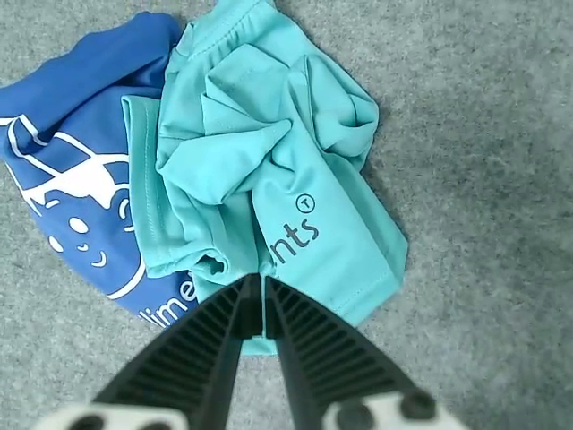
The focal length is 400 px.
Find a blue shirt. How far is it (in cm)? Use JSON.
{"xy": [63, 161], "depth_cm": 22.4}
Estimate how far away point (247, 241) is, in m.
0.242
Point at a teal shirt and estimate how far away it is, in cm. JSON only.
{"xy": [269, 171], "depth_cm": 22.9}
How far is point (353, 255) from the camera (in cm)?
23.3
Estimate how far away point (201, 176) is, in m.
0.228
